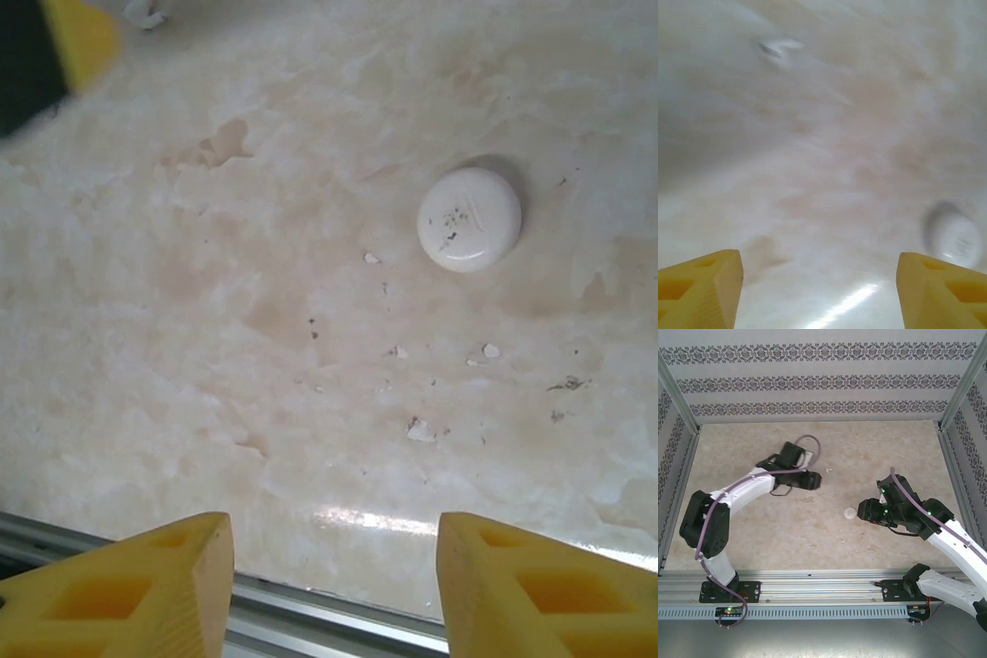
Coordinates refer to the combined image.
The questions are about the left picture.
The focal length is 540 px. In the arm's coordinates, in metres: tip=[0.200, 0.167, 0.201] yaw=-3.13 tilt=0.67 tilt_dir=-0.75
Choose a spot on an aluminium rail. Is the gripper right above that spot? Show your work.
Aluminium rail: pixel (305, 617)
Spot straight below the gripper: (531, 405)
Error right in the picture ≈ -0.133 m
Error up in the picture ≈ -0.139 m
Picture right, in the arm's axes = (cos(yaw), sin(yaw)) = (cos(-3.13), sin(-3.13)) = (-1.000, -0.012)
Picture up, in the arm's axes = (-sin(yaw), cos(yaw)) = (0.012, -1.000)
Move = error right * picture right + error up * picture up = -0.133 * (-1.000, -0.012) + (-0.139) * (0.012, -1.000) = (0.131, 0.141) m
Goal = tip + move = (0.200, 0.167) + (0.131, 0.141) = (0.331, 0.308) m
Distance to move = sqrt(0.131^2 + 0.141^2) = 0.192 m
Lined up (within 0.02 m)? 0.192 >= 0.02, so no
